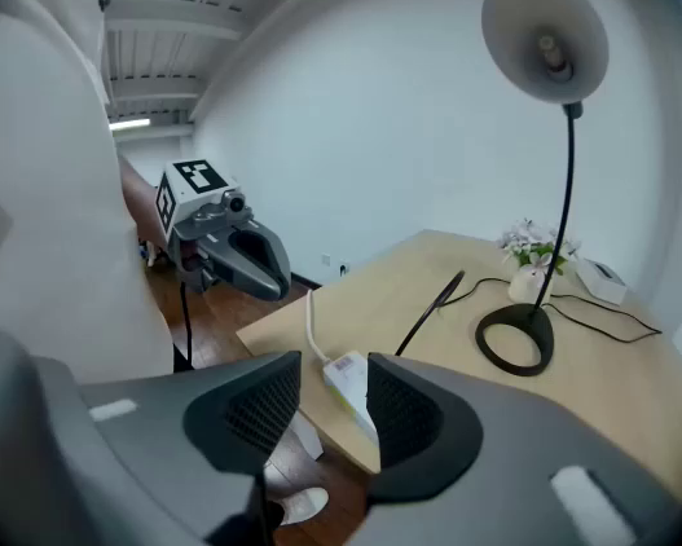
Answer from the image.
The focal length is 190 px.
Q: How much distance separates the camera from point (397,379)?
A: 8.3cm
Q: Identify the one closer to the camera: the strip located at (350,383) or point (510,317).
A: the strip located at (350,383)
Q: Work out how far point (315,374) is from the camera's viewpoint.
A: 26.3cm
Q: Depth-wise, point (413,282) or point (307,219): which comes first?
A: point (413,282)
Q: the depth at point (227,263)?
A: 17.7cm
